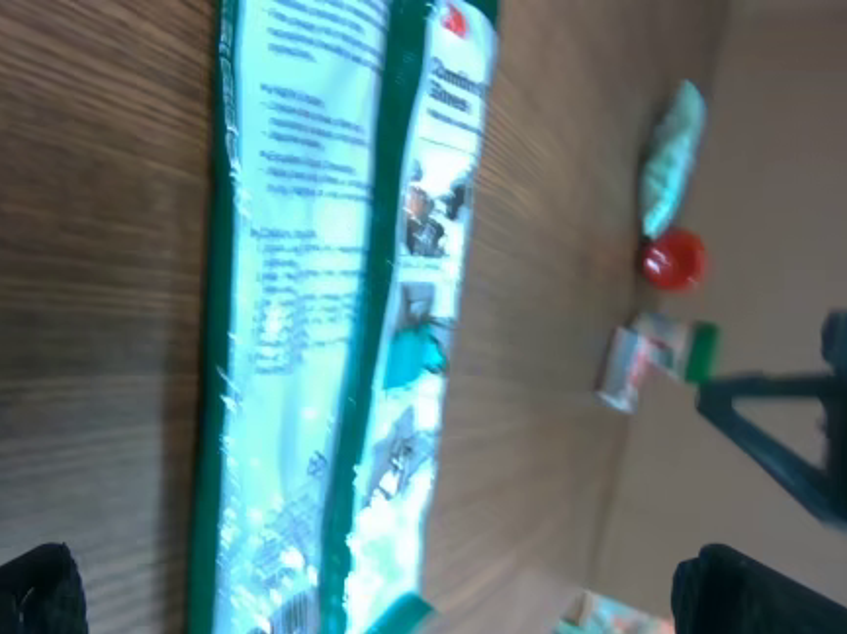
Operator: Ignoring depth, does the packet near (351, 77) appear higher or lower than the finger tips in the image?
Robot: higher
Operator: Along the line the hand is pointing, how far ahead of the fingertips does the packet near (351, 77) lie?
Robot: 0.118 m
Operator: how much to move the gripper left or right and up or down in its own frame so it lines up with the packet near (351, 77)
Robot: 0.010 m left / 0.064 m up
